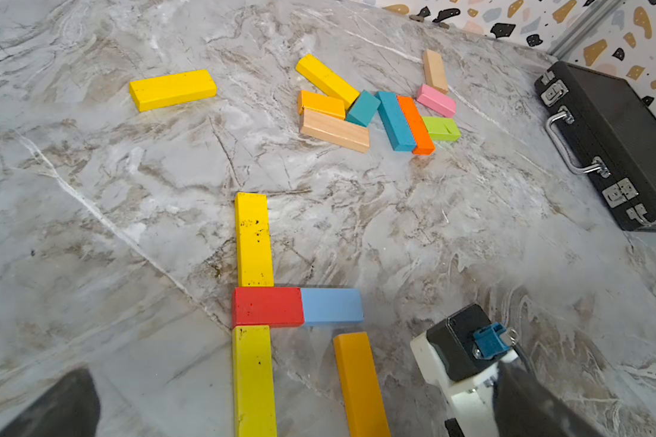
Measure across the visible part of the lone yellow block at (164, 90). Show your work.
Real size ≈ 9.1 cm
Edge pixels: (132, 97), (214, 81)
Size in the image = √((214 - 132)² + (97 - 81)²) = 84 px
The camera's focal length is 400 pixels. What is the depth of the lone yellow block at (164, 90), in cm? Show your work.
Distance = focal length · real size / size in the image = 400 · 9.1 / 84 = 43.3 cm
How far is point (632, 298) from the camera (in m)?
0.54
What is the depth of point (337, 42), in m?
0.62
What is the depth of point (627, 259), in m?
0.58
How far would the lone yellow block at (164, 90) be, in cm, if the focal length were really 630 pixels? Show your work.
Distance = focal length · real size / size in the image = 630 · 9.1 / 84 = 68.2 cm
